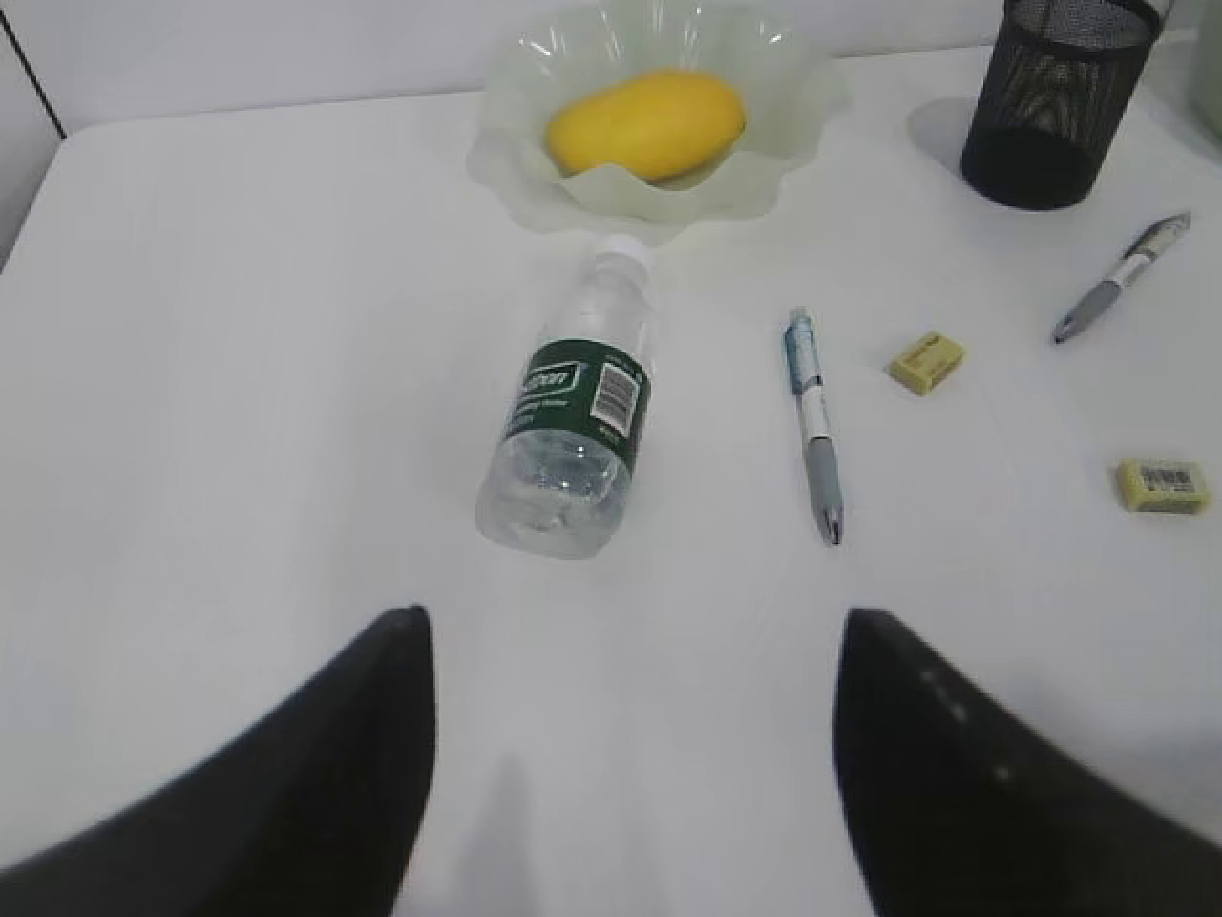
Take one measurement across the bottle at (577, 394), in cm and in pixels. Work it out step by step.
Real size ≈ 5.5 cm
Edge pixels: (523, 374), (642, 418)
Apparent size = √((642 − 523)² + (418 − 374)²) = 127 px
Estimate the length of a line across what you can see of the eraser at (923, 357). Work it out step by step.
Real size ≈ 2.3 cm
Edge pixels: (912, 344), (942, 379)
Apparent size = √((942 − 912)² + (379 − 344)²) = 46 px
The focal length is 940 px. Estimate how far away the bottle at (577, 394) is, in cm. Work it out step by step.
Depth = focal length × real size ÷ apparent size = 940 × 5.5 ÷ 127 = 40.7 cm
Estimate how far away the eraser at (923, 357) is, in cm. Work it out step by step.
Depth = focal length × real size ÷ apparent size = 940 × 2.3 ÷ 46 = 47.0 cm
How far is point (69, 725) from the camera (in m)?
0.356
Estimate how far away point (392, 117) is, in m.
0.632
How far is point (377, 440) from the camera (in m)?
0.446
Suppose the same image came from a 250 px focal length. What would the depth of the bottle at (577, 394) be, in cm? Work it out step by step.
Depth = focal length × real size ÷ apparent size = 250 × 5.5 ÷ 127 = 10.8 cm
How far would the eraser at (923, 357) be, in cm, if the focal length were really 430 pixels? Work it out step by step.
Depth = focal length × real size ÷ apparent size = 430 × 2.3 ÷ 46 = 21.5 cm
